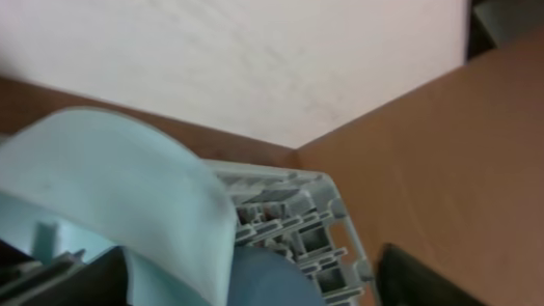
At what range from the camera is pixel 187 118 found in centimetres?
43.0

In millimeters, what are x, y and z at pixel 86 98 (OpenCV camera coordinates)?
(-182, -54, 316)

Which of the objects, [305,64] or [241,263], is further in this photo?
[305,64]

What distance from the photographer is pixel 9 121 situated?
0.248 metres

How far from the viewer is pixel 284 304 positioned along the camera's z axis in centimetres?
27.3

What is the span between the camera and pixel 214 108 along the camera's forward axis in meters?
0.430

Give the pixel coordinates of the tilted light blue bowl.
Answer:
(105, 194)

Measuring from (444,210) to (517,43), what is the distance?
0.299m

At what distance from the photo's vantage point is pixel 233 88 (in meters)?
0.402

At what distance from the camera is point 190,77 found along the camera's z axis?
1.136 ft

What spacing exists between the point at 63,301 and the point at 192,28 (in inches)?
10.13

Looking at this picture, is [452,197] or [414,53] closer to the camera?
[414,53]

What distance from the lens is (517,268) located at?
0.553m

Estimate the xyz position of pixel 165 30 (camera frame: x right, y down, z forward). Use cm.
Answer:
(-8.8, -10.1, 27.1)

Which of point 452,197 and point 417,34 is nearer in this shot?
point 417,34

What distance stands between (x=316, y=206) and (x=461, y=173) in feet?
0.899

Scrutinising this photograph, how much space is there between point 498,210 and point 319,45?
42.2 centimetres

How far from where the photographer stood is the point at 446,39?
49.7 centimetres
